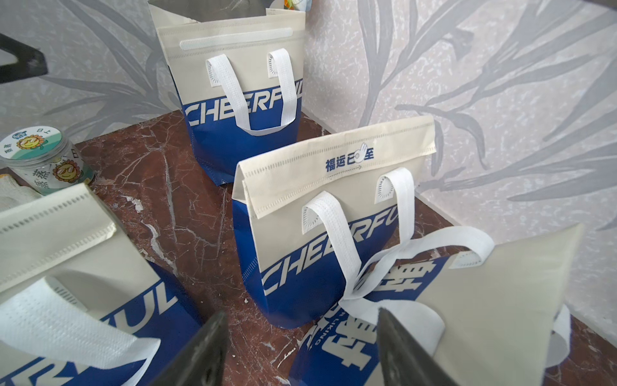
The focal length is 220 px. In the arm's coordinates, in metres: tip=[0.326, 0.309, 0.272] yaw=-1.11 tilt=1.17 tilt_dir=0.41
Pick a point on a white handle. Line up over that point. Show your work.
White handle: at (219, 67)
Where the gripper would land: (279, 367)
Offset right in the image: about -0.110 m
Offset up in the image: about 0.281 m
Image right, in the arm's axes = (cos(yaw), sin(yaw)) = (cos(-1.11), sin(-1.11)) = (0.445, -0.896)
Image up, in the arm's axes = (-sin(yaw), cos(yaw)) = (0.896, 0.445)
Move = offset right * image right + offset up * image up = -0.110 * (0.445, -0.896) + 0.281 * (0.896, 0.445) = (0.203, 0.224) m
Target = tip + move = (0.326, 0.309) + (0.203, 0.224) = (0.529, 0.533) m
Distance to move = sqrt(0.203^2 + 0.224^2) = 0.302 m
Already lined up (within 0.02 m)? 0.302 >= 0.02, so no
